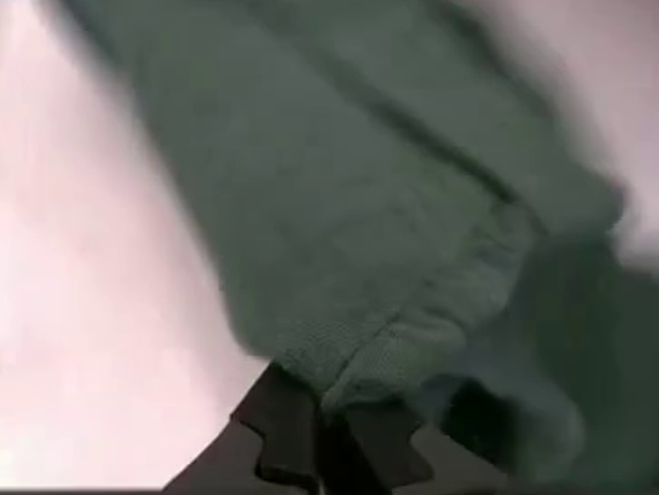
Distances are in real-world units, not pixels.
### I'd like to know the distance between the spot at pixel column 31, row 91 and the spot at pixel column 389, row 430.
Roughly 42.6 cm

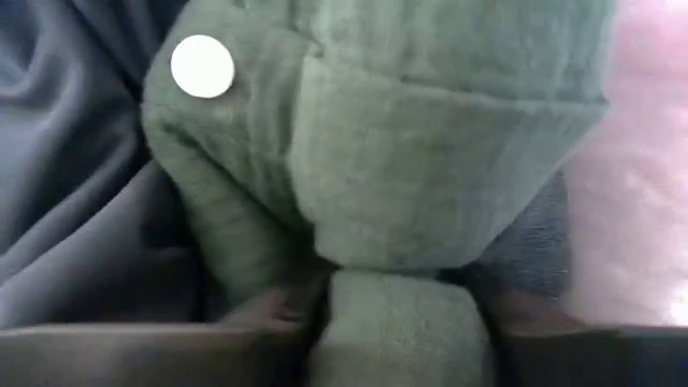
### I'd like to know the distance between the spot at pixel column 410, row 240 and the green garment located at column 398, row 306.
Roughly 2.0 cm

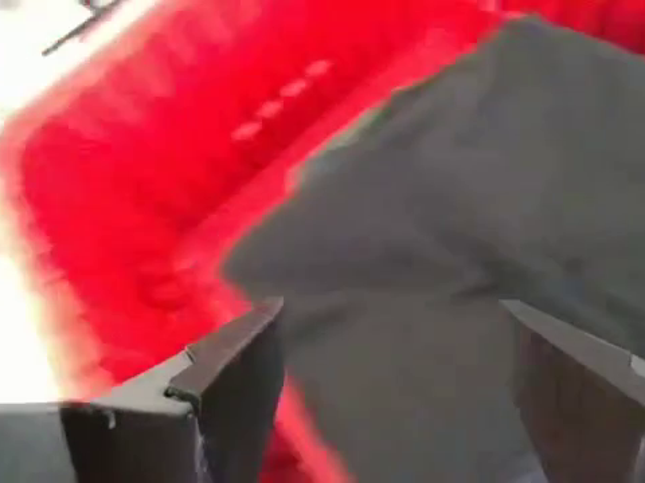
### I'd like to know the distance between the spot at pixel column 628, row 443 and the spot at pixel column 499, row 383.
Roughly 16.0 cm

